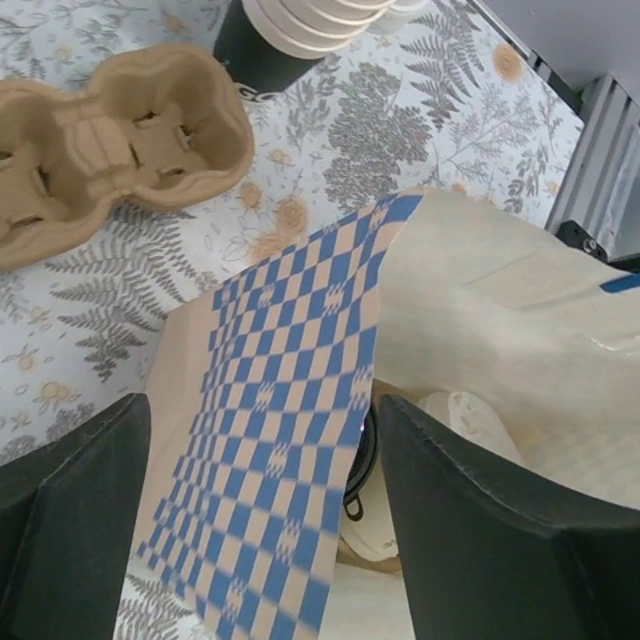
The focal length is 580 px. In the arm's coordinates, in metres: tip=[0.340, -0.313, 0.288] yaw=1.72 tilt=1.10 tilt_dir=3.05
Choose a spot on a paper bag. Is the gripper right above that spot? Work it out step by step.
Paper bag: at (280, 442)
Going straight down, the gripper lands at: (104, 416)
Error right in the picture ≈ 0.025 m
Error up in the picture ≈ -0.013 m
Picture right, in the arm's axes = (cos(yaw), sin(yaw)) = (cos(1.72), sin(1.72)) = (-0.149, 0.989)
Picture up, in the arm's axes = (-sin(yaw), cos(yaw)) = (-0.989, -0.149)
Move = error right · picture right + error up · picture up = 0.025 · (-0.149, 0.989) + (-0.013) · (-0.989, -0.149) = (0.009, 0.027) m
Target = tip + move = (0.340, -0.313) + (0.009, 0.027) = (0.349, -0.286) m
Length of the move = √(0.009² + 0.027²) = 0.028 m
Lined up (within 0.02 m)? 0.028 ≥ 0.02, so no
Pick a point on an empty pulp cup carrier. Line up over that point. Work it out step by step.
Empty pulp cup carrier: at (74, 147)
Going straight down, the gripper lands at: (104, 416)
Error right in the picture ≈ -0.036 m
Error up in the picture ≈ 0.162 m
Picture right, in the arm's axes = (cos(yaw), sin(yaw)) = (cos(1.72), sin(1.72)) = (-0.149, 0.989)
Picture up, in the arm's axes = (-sin(yaw), cos(yaw)) = (-0.989, -0.149)
Move = error right · picture right + error up · picture up = -0.036 · (-0.149, 0.989) + 0.162 · (-0.989, -0.149) = (-0.155, -0.060) m
Target = tip + move = (0.340, -0.313) + (-0.155, -0.060) = (0.185, -0.373) m
Length of the move = √((-0.155)² + (-0.060)²) = 0.166 m
Lined up before the move (within 0.02 m)? 0.166 ≥ 0.02, so no
